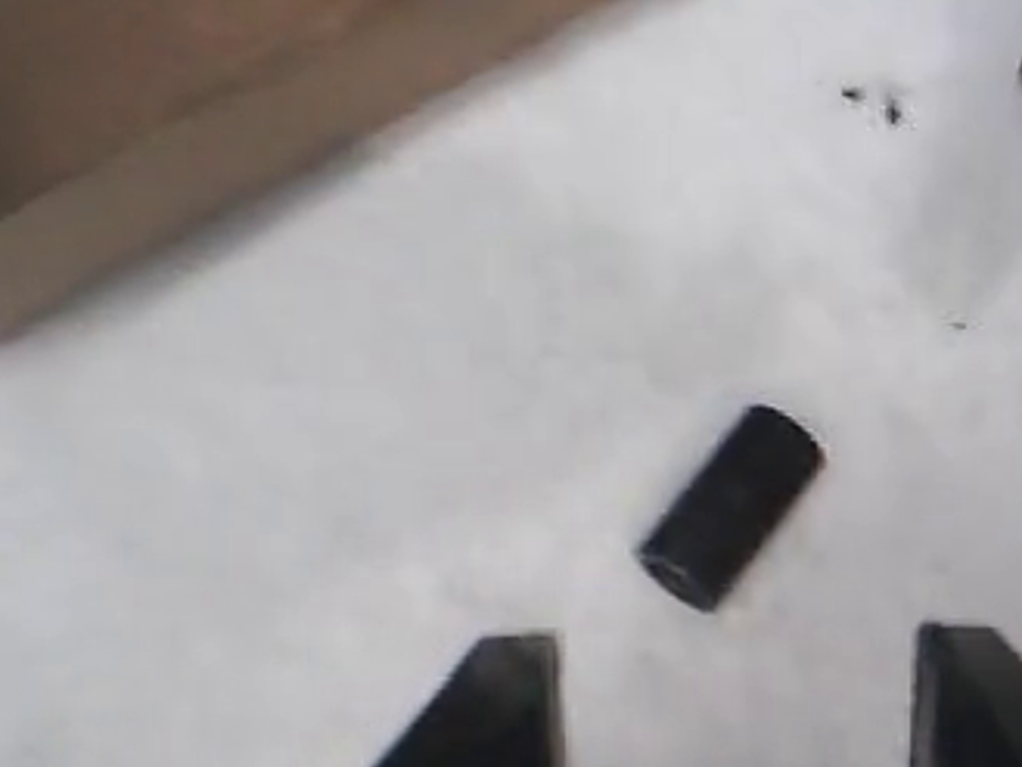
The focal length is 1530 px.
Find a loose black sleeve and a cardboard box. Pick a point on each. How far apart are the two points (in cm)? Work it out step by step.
Loose black sleeve: pixel (728, 507), depth ≈ 26.6 cm
Cardboard box: pixel (346, 69), depth ≈ 24.2 cm
Offset across the image ≈ 9.4 cm
Depth offset = 26.6 − 24.2 = 2.4 cm
Total distance = √(offset across the image² + depth offset²) = √(9.4² + 2.4²) = 9.7 cm
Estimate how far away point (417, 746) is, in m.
0.095
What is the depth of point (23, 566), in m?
0.246
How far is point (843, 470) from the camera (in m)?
0.286
